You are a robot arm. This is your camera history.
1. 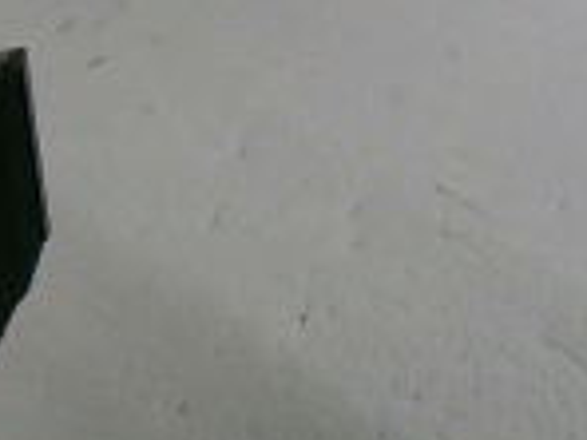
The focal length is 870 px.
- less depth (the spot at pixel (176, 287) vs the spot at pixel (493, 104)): the spot at pixel (176, 287)
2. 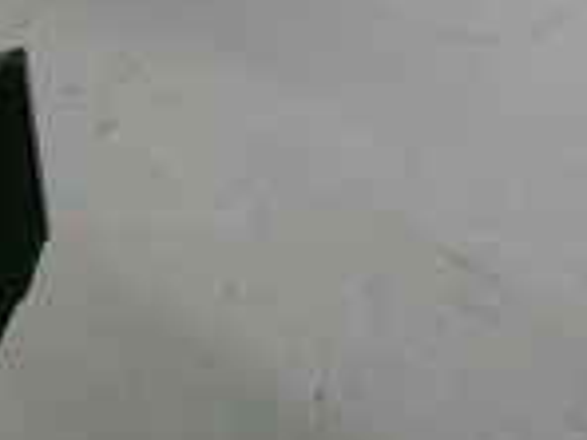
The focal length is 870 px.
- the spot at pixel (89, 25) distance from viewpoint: 21.6 cm
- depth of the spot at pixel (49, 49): 21.0 cm
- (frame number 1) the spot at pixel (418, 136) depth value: 19.2 cm
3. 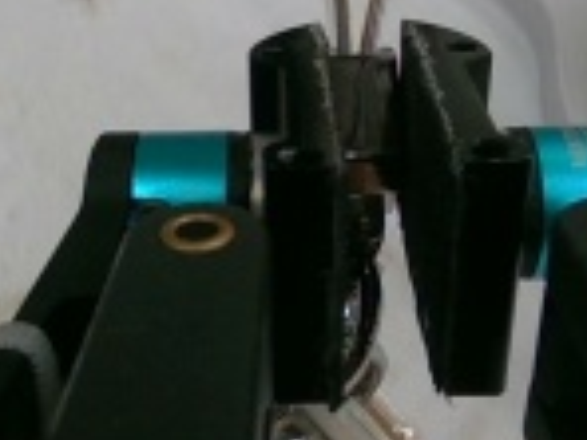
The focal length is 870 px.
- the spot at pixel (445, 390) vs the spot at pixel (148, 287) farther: the spot at pixel (445, 390)
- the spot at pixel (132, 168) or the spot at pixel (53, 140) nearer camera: the spot at pixel (132, 168)
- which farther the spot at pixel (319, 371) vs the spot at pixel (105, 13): the spot at pixel (105, 13)
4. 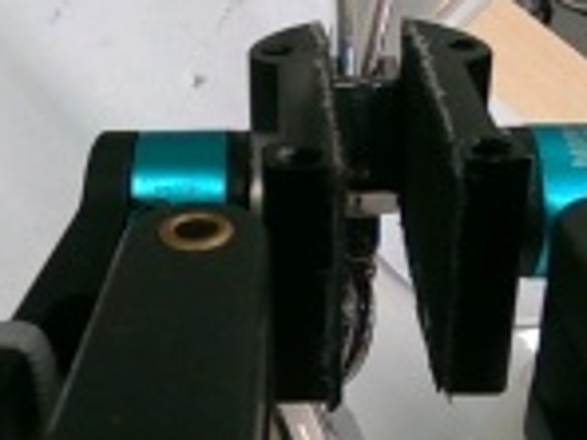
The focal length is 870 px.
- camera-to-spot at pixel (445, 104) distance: 9.8 cm
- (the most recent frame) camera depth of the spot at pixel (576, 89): 35.9 cm
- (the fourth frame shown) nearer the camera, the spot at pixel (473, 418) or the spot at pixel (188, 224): the spot at pixel (188, 224)
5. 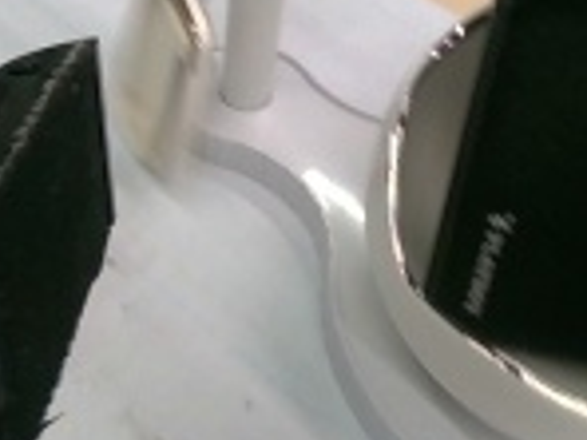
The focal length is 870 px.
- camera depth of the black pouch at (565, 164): 21.1 cm
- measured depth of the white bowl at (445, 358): 22.4 cm
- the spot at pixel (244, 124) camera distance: 32.4 cm
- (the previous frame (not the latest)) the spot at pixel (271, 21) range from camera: 33.9 cm
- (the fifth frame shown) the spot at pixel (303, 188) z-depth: 31.0 cm
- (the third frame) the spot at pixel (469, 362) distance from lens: 9.7 cm
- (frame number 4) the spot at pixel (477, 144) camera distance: 9.1 cm
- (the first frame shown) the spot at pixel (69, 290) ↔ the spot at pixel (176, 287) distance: 2.0 cm
